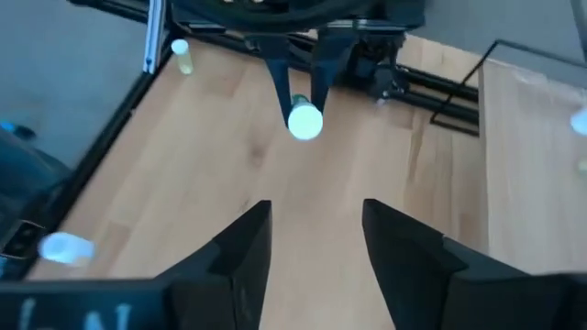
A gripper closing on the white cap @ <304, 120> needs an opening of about 2.7 cm.
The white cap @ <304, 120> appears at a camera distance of 23.2 cm.
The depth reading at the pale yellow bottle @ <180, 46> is 49.5 cm.
